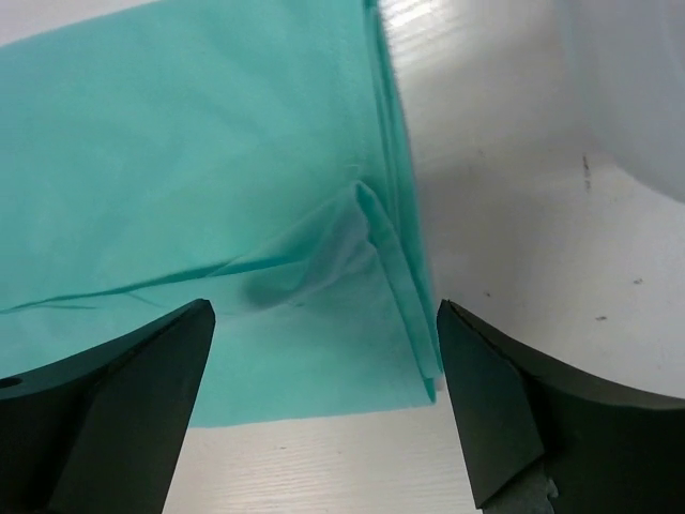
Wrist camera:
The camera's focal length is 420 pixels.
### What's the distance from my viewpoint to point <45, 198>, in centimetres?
Around 21.5 centimetres

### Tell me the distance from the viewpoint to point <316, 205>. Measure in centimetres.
Around 19.1 centimetres

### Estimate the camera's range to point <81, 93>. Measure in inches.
Around 7.4 inches

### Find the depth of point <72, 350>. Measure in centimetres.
Around 26.2 centimetres

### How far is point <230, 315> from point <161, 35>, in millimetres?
Around 135 millimetres

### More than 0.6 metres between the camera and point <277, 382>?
No

